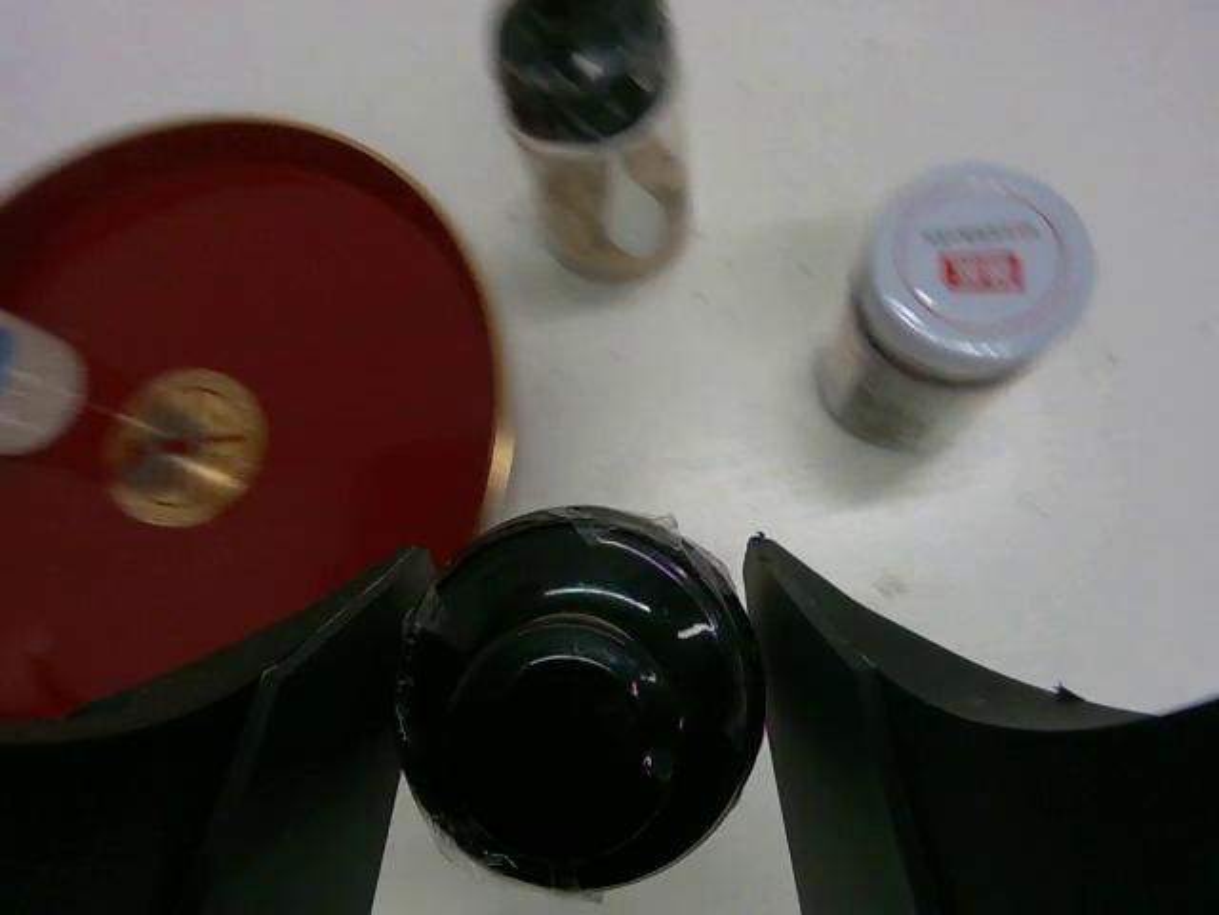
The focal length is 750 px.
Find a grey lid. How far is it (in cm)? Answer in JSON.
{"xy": [979, 262], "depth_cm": 20.6}
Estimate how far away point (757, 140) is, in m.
0.334
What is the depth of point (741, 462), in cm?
29.7
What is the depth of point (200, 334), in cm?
33.7
